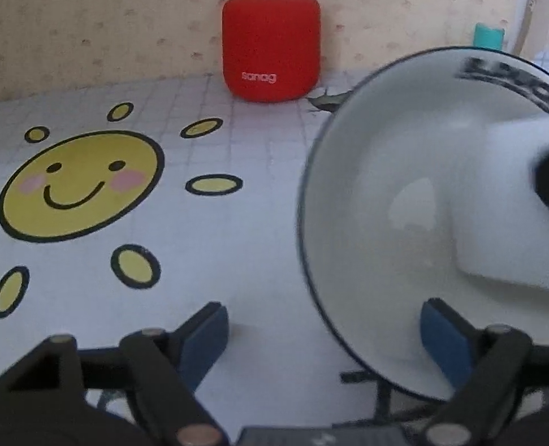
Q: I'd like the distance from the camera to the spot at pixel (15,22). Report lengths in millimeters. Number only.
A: 327
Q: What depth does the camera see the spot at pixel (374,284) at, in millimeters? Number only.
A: 143
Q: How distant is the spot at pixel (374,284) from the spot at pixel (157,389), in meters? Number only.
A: 0.088
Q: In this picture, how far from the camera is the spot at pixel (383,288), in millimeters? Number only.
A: 143
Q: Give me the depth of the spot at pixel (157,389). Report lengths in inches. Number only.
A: 3.1
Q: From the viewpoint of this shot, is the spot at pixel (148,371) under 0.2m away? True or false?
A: True
